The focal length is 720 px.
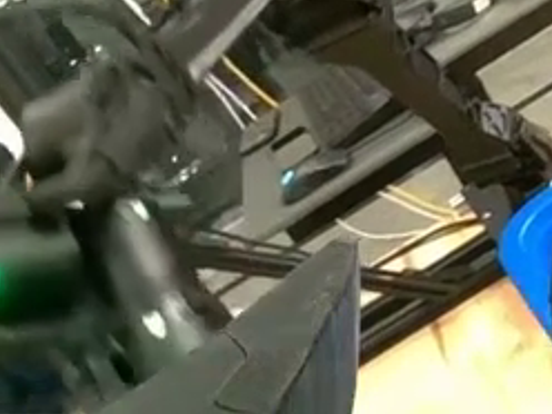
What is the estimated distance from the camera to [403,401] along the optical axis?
72.4 centimetres

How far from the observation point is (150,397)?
6.6 centimetres

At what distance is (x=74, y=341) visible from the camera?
30.7 centimetres

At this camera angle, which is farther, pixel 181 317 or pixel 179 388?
pixel 181 317

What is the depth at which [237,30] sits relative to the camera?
400 mm

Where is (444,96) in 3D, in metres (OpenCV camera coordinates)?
(0.151, -0.099, 0.631)

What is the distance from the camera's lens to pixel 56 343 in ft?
1.001

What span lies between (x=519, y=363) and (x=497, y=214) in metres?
0.172

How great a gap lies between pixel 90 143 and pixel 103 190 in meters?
0.028

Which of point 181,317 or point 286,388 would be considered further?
point 181,317

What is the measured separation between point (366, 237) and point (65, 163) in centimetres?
76.6

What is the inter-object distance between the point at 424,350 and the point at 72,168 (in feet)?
1.770

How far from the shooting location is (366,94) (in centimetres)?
122.4

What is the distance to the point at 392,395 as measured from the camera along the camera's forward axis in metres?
0.743

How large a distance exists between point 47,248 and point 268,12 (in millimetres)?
222

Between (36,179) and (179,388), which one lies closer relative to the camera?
(179,388)

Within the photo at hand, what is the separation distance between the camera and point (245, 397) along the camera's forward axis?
0.211ft

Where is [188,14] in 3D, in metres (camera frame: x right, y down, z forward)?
(-0.045, -0.101, 0.384)

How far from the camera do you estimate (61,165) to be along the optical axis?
1.029 feet

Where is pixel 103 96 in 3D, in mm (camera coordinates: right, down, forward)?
(-77, -51, 344)
